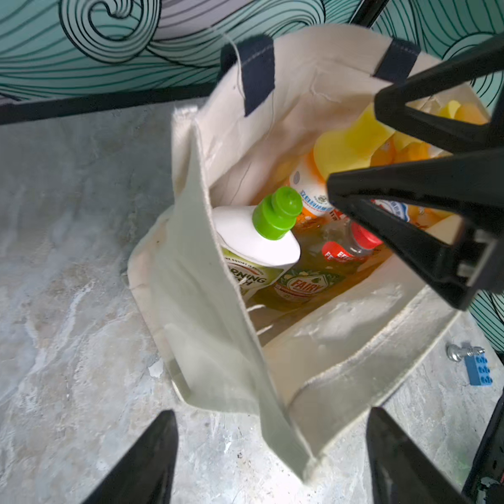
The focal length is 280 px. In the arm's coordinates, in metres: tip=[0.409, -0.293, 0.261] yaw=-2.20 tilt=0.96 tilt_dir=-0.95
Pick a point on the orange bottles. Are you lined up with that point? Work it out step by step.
Orange bottles: pixel (309, 183)
Where the gripper would land if lowered vertically: (174, 401)
Error right in the picture ≈ 0.075 m
Error up in the picture ≈ 0.170 m
Picture right, in the arm's axes = (cos(yaw), sin(yaw)) = (cos(-2.20), sin(-2.20)) = (-0.589, -0.808)
Picture up, in the arm's axes = (-sin(yaw), cos(yaw)) = (0.808, -0.589)
Move = error right · picture right + error up · picture up = 0.075 · (-0.589, -0.808) + 0.170 · (0.808, -0.589) = (0.093, -0.161) m
New position = tip + move = (0.409, -0.293) + (0.093, -0.161) = (0.502, -0.454) m
Length of the move = √(0.093² + (-0.161)²) = 0.186 m
Lined up (within 0.02 m)? 0.186 ≥ 0.02, so no
